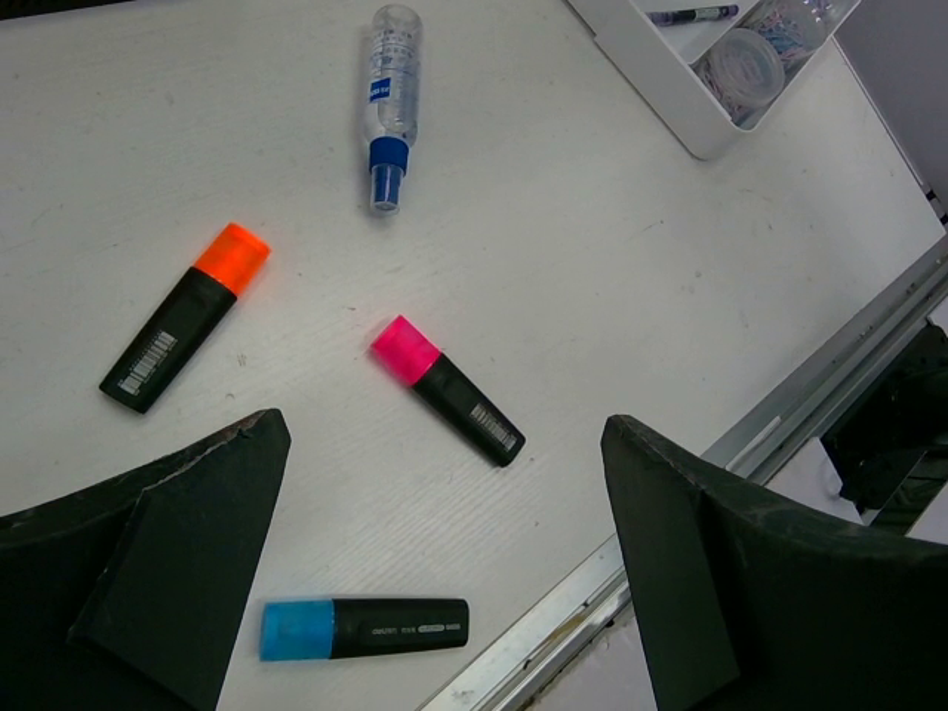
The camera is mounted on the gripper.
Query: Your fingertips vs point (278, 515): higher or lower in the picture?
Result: The fingertips are higher in the picture.
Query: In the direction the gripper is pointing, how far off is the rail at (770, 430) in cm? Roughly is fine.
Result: Along the tool axis, the rail at (770, 430) sits beyond the tool tip by 15 cm.
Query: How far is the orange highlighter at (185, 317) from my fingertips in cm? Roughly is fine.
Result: Straight-line range from the fingertips to the orange highlighter at (185, 317): 19 cm.
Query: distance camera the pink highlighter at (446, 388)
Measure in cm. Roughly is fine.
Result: The distance from the camera to the pink highlighter at (446, 388) is 33 cm.
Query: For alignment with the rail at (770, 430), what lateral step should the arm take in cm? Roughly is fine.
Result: Taken left-right from the claw, the rail at (770, 430) is located 24 cm right.
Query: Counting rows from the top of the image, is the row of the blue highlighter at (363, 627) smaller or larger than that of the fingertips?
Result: The row number is larger for the blue highlighter at (363, 627).
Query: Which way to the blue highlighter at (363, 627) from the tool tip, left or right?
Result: From the hand's current position, the blue highlighter at (363, 627) is to the left.
